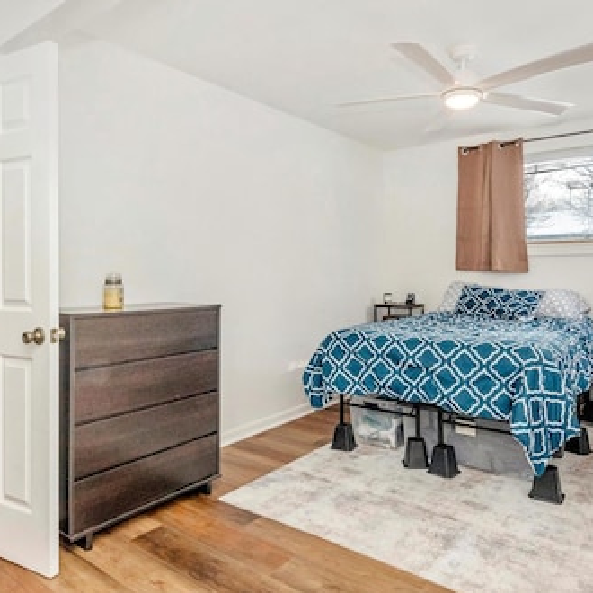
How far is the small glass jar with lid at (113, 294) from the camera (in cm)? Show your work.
Opposite edges: (113, 272), (113, 311)
True span ≈ 19.6 cm
Span in pixels = 311 − 272 = 39 px
Focal length ≈ 540 px
Distance from the camera = focal length × true span / span in pixels = 540 × 19.6 / 39 = 271.4 cm
